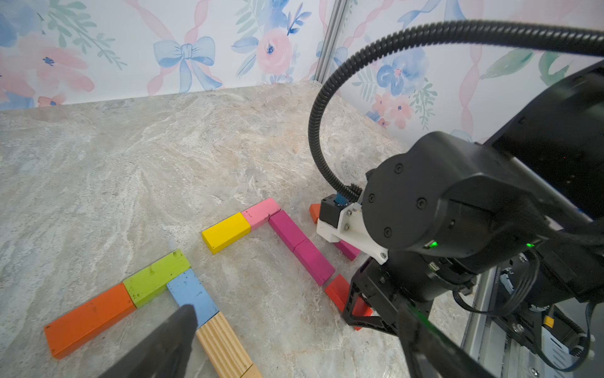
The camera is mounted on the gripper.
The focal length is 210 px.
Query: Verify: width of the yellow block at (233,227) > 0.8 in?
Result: yes
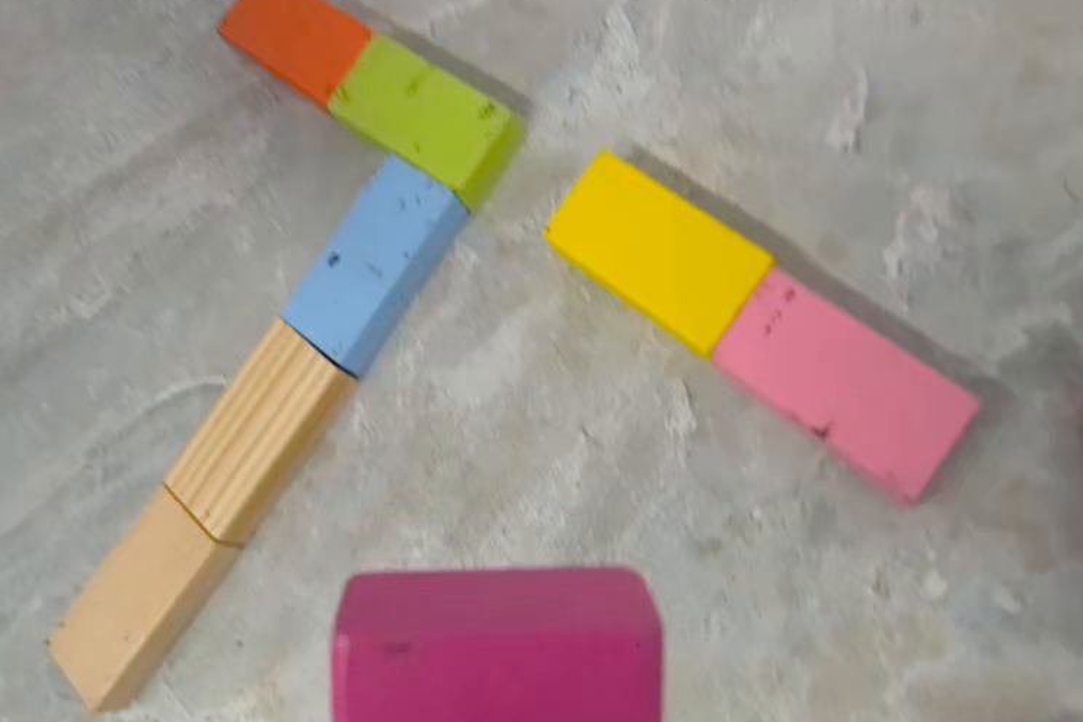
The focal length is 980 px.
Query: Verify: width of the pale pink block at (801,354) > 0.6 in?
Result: yes
